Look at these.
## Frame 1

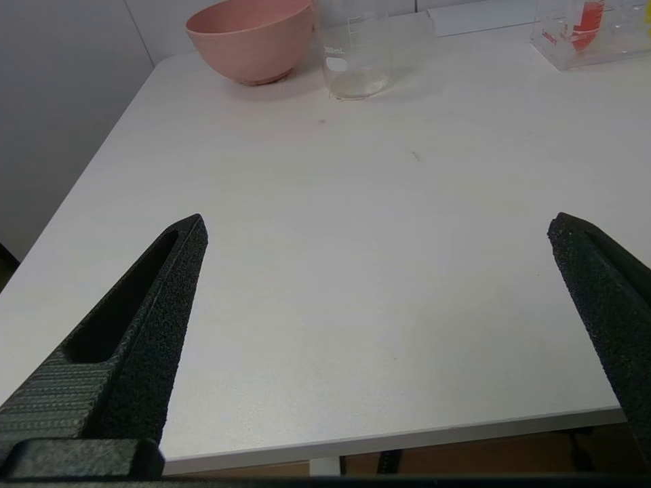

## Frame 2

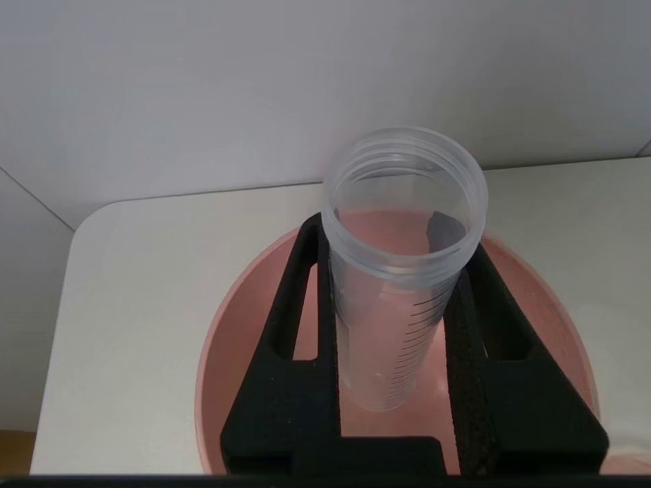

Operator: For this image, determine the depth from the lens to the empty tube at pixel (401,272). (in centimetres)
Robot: 9.2 cm from the camera.
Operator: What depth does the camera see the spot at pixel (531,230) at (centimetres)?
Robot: Estimated at 27.4 cm.
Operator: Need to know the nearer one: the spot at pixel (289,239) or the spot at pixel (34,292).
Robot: The spot at pixel (289,239) is nearer.
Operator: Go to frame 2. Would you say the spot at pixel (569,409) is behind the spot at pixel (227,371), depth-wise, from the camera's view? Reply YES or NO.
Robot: NO.
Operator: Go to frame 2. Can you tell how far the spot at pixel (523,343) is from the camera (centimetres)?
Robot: 8.0 cm, roughly.
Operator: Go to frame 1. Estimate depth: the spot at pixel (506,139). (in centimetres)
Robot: 35.2 cm from the camera.
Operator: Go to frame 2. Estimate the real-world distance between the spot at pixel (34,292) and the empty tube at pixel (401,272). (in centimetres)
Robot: They're about 37.6 cm apart.
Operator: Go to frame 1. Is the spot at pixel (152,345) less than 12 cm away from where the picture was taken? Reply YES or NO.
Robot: YES.
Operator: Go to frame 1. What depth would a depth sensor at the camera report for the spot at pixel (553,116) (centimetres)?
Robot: Estimated at 36.1 cm.
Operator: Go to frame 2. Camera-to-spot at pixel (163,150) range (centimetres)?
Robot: It's about 24.5 cm away.
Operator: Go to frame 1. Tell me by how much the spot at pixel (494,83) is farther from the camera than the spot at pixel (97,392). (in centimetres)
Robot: Just about 34.6 cm.
